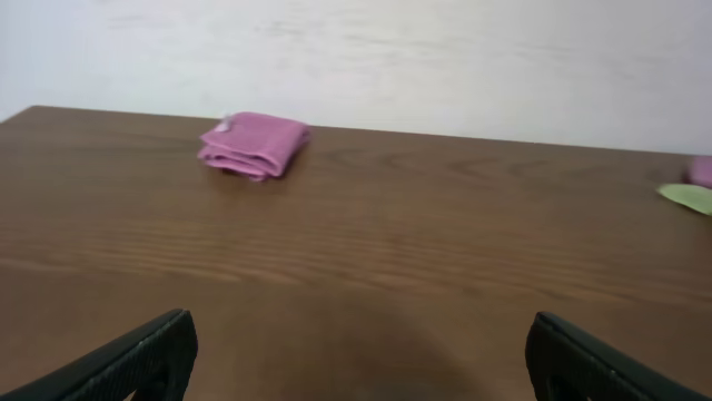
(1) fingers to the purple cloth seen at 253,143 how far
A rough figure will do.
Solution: 0.44 m.
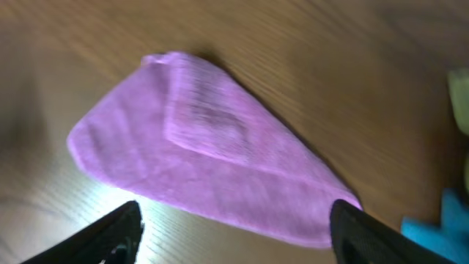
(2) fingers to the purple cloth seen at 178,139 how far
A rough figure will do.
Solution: 0.21 m.
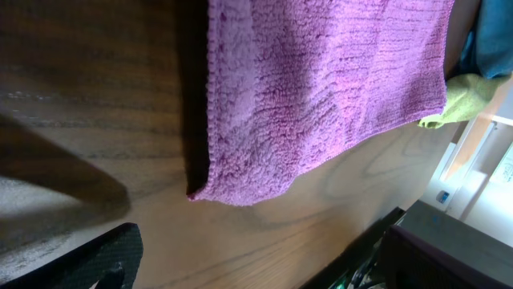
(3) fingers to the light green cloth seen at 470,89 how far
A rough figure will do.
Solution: 0.43 m.
